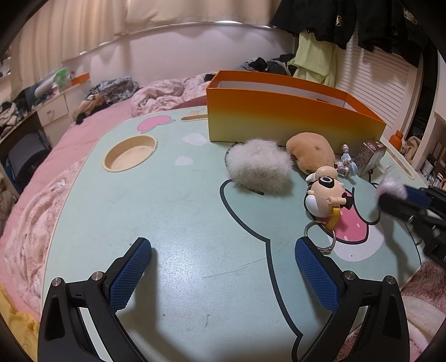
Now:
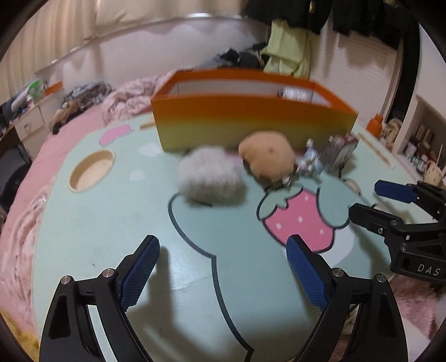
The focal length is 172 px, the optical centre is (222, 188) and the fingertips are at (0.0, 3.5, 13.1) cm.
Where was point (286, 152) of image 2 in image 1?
[329, 151]
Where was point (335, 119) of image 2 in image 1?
[367, 126]
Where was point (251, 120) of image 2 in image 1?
[294, 120]
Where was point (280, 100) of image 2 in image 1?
[320, 103]
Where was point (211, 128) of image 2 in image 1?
[261, 123]
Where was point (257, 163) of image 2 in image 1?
[305, 158]
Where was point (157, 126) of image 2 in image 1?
[209, 115]
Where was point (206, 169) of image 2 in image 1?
[261, 158]
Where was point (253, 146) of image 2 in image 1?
[301, 142]
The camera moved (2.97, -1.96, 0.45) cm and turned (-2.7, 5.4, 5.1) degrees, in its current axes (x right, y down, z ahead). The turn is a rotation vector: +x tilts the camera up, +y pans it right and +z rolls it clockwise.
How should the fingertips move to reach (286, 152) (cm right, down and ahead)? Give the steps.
Match in image 1: (329, 151)
Lens distortion: too large to triangulate
Estimated depth ≈ 14.6 cm
Right of the camera ≈ 5.8 cm
Down from the camera ≈ -3.3 cm
Offset = (right, down, depth) - fingertips = (5.8, -3.3, 14.6) - (0.0, 3.5, 13.1) = (5.8, -6.8, 1.5) cm
Is that point where the fingertips would close? no
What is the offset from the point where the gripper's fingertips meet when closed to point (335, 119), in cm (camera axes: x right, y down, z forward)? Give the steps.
Match in image 1: (367, 126)
Lens distortion: too large to triangulate
Estimated depth ≈ 15.2 cm
Right of the camera ≈ 12.8 cm
Down from the camera ≈ -7.9 cm
Offset = (right, down, depth) - fingertips = (12.8, -7.9, 15.2) - (0.0, 3.5, 13.1) = (12.8, -11.4, 2.1) cm
Is that point where the fingertips would close? no
